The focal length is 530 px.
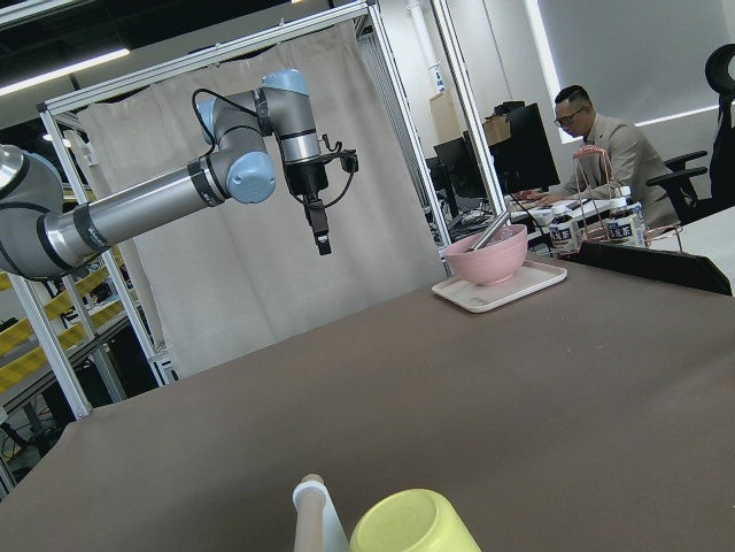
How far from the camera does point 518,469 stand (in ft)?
1.772

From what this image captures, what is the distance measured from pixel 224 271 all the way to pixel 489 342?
1.291 meters

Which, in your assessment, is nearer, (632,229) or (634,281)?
(634,281)

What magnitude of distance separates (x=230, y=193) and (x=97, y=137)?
1.297 m

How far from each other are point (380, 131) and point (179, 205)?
4.238 feet

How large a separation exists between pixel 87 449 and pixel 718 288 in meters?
1.167

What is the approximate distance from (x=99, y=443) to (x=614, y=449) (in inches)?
38.61

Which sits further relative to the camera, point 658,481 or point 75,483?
point 75,483

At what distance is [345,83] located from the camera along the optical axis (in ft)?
6.426

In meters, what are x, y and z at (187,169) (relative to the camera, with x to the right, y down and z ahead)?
(-0.280, -0.162, 0.822)

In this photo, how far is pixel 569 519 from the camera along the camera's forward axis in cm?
45.2

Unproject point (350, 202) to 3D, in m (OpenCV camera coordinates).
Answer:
(-0.068, -0.269, 2.004)

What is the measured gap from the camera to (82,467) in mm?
977

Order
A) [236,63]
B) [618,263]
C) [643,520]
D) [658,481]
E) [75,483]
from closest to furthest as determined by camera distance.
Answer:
[643,520] < [658,481] < [75,483] < [618,263] < [236,63]

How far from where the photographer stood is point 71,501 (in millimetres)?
843

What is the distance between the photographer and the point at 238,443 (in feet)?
2.767

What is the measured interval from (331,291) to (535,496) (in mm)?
1561

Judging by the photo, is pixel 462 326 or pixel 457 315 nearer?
pixel 462 326

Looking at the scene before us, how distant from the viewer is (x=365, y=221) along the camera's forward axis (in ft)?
6.620

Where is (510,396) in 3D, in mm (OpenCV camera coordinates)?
(184, 158, 690)

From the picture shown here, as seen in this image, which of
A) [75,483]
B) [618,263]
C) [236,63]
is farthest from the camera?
[236,63]

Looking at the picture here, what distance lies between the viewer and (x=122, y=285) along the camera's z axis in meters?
1.891

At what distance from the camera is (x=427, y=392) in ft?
2.579
